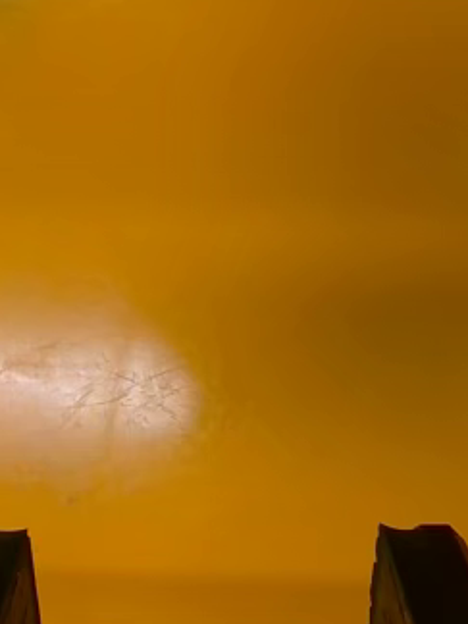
How far off is the spot at pixel (149,609) from the spot at pixel (307,226) (centimeters)?
16.4 cm
Which is more close to camera, the spot at pixel (328,0) or the spot at pixel (22,349)?
the spot at pixel (328,0)
Which is the more faraway one, the spot at pixel (149,609) or the spot at pixel (307,226)?
the spot at pixel (149,609)
i need the depth for the spot at pixel (16,27)
[centimeters]
18.6 cm
From the camera, how far is the spot at pixel (424,301) (centimeters)?
23.0 cm
How far from the camera would you say the spot at pixel (170,447) is (centimeters)?
25.8 cm
